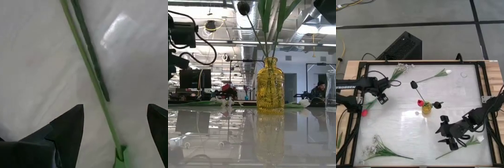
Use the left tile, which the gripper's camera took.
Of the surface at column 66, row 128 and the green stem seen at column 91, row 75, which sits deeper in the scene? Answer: green stem seen at column 91, row 75
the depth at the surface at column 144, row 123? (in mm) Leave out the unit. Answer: 136
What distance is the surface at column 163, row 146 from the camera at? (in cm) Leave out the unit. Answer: 7.9
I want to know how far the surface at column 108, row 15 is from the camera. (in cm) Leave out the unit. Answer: 13.0
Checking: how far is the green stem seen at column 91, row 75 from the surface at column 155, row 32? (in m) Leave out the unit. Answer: 0.067
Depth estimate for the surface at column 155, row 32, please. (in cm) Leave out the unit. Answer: 12.2
